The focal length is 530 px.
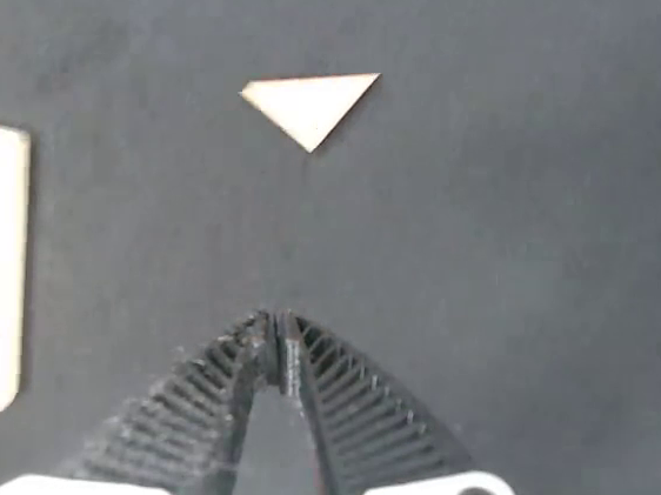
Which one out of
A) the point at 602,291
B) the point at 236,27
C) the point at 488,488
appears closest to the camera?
the point at 488,488

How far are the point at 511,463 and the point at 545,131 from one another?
155mm

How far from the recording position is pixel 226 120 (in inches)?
8.31

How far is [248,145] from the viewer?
21.4cm

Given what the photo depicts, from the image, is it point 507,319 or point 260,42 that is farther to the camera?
point 507,319

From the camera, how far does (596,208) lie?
0.744 feet

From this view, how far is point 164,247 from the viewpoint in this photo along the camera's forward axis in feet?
0.735

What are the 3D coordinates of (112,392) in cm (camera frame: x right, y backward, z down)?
(-10.0, -24.1, 6.6)

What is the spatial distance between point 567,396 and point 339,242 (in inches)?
5.06

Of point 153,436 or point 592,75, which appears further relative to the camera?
point 592,75

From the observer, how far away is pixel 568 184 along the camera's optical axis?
22.4 centimetres

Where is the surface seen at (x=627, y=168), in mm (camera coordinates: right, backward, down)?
(120, -223, -32)

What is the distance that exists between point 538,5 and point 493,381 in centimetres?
15.7

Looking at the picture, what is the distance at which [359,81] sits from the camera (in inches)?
8.16

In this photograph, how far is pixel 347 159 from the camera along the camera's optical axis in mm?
217

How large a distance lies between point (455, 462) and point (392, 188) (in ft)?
0.487

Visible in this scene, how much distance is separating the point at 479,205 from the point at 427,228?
23 millimetres

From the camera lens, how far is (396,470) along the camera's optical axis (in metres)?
0.082

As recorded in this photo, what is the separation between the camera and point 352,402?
0.313 feet

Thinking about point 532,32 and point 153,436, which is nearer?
point 153,436

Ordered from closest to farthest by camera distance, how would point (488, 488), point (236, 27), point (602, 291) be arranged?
point (488, 488)
point (236, 27)
point (602, 291)

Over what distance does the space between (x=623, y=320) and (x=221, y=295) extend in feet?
0.580

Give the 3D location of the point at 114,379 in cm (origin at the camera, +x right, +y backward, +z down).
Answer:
(-9.8, -23.9, 6.0)
